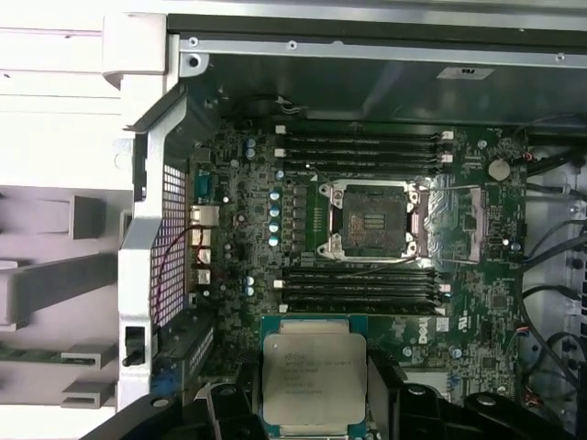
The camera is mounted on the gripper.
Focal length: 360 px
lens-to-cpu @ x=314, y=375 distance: 14 cm
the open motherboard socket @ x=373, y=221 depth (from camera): 33 cm
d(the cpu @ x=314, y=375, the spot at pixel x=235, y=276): 20 cm
